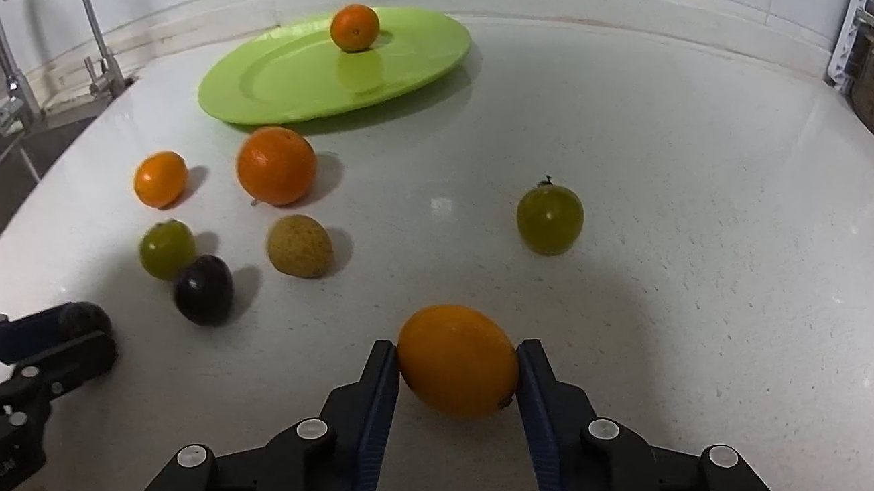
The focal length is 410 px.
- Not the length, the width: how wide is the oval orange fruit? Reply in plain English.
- Approximately 33 millimeters.
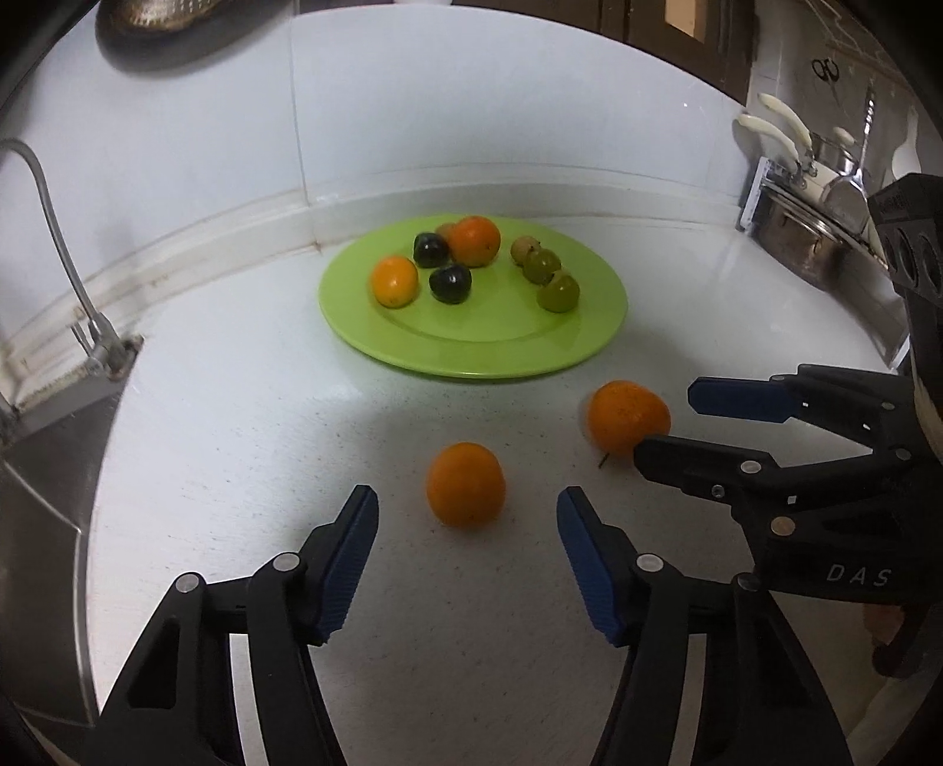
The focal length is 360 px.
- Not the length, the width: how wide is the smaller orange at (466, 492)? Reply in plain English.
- Approximately 30 millimeters.
